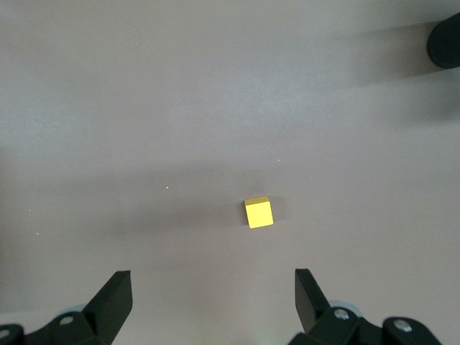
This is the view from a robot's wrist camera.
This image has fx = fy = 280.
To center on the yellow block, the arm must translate right.
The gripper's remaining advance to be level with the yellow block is 40 cm.
